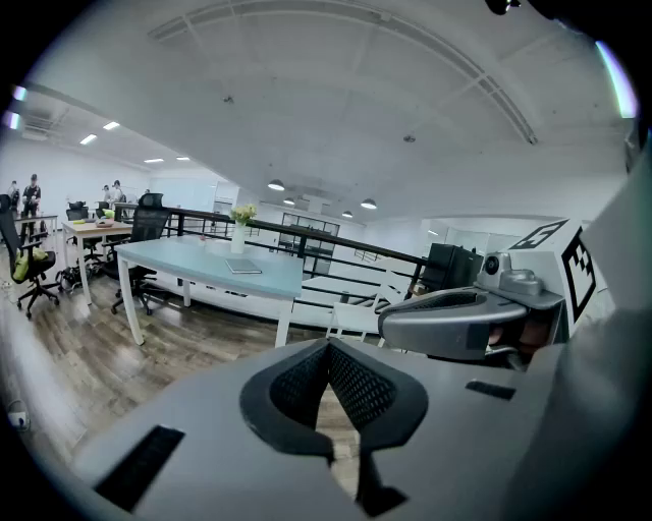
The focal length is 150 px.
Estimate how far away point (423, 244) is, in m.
4.117
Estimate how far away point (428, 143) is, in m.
1.992
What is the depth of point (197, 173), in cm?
417.6
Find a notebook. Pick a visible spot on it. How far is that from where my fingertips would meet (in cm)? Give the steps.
Where the fingertips would meet: pixel (335, 332), depth ≈ 11.0 cm
Notebook: pixel (243, 267), depth ≈ 78.1 cm
Ahead = object depth - fingertip depth = 78.1 - 11.0 = 67.1 cm
Right of the fingertips ≈ -45.0 cm
Down from the fingertips ≈ -2.8 cm
Total distance = sqrt(ahead^2 + right^2 + down^2) = sqrt(67.1^2 + (-45.0)^2 + (-2.8)^2) = 80.8 cm
